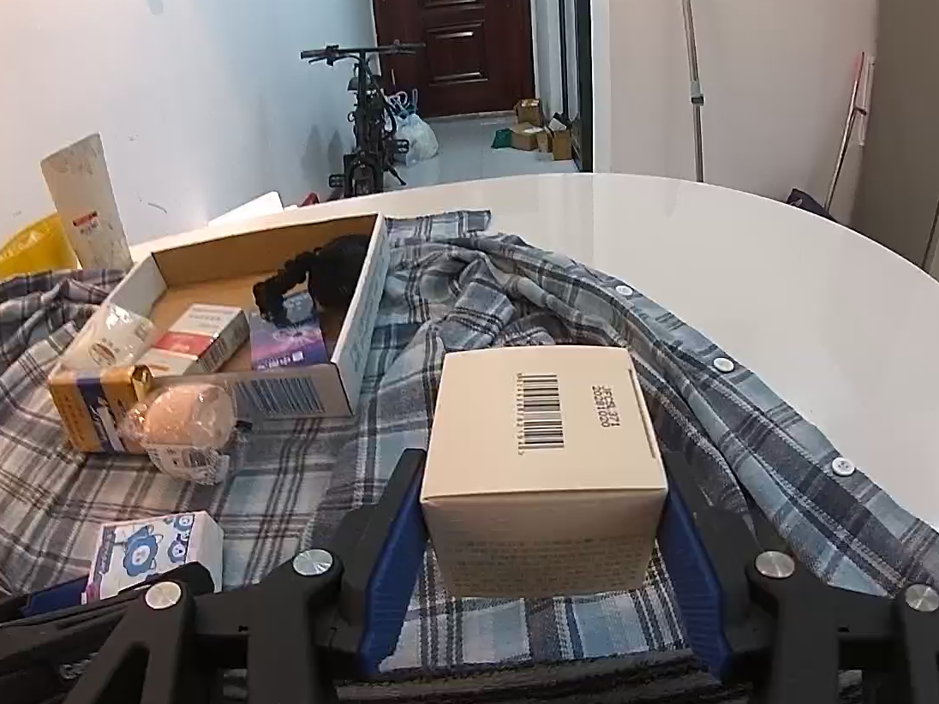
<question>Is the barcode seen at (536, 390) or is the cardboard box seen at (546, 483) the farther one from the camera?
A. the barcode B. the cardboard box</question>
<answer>A</answer>
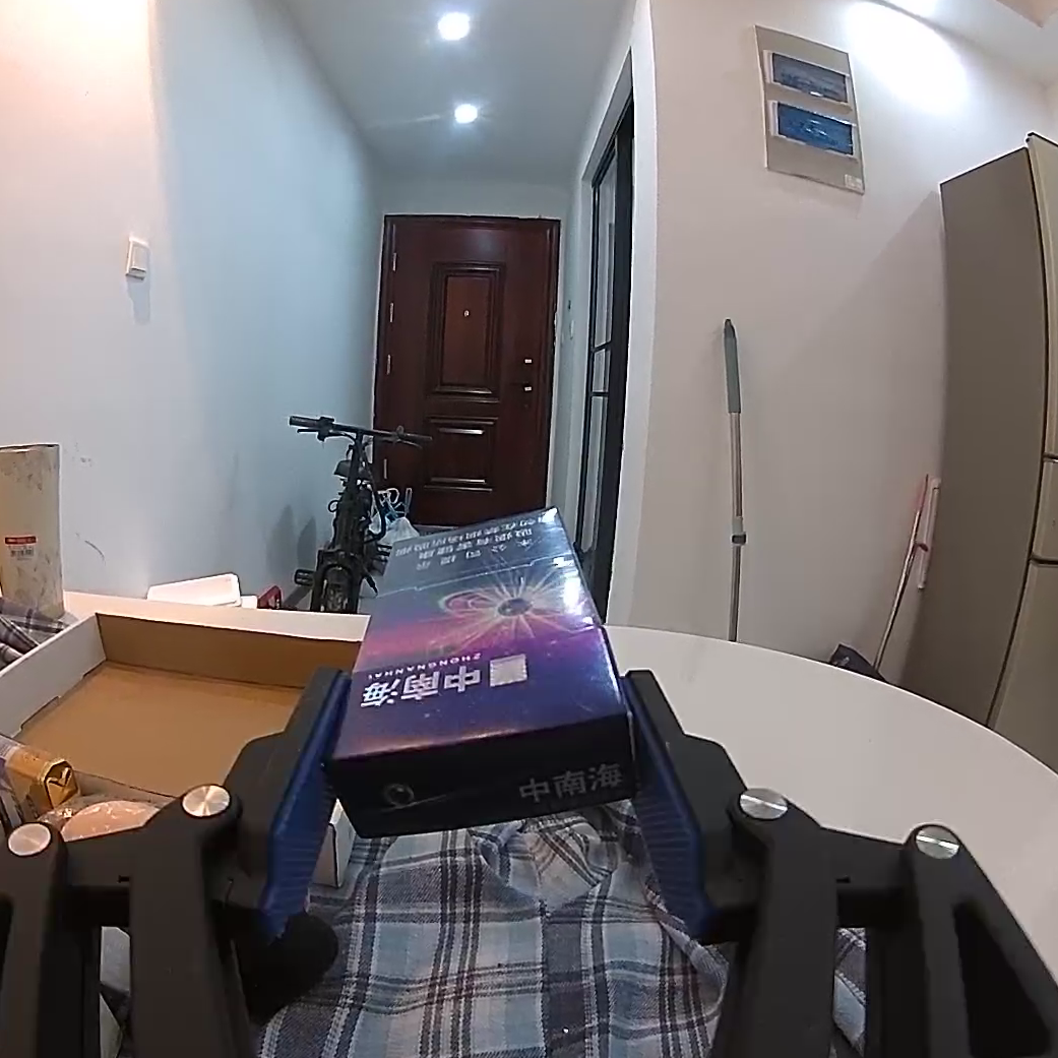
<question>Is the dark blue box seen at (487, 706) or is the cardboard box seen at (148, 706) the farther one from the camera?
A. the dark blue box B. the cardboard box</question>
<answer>B</answer>
